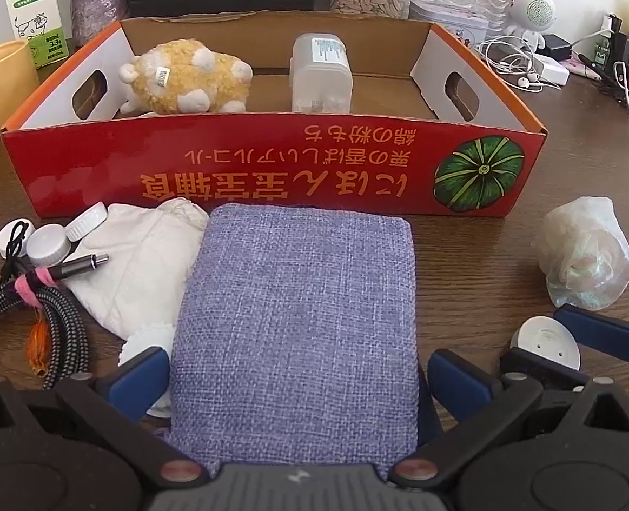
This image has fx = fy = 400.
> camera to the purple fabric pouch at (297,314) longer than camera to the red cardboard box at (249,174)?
No.
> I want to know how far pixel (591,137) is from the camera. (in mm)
Roughly 378 mm.
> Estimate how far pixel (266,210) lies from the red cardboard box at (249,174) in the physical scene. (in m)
Close to 0.036 m.
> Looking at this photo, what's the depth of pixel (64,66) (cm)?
Pixel (64,66) sits about 23.7 cm away.
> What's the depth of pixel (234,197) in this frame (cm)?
Depth: 22.8 cm.
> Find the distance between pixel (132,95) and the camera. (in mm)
It's 245 mm away.
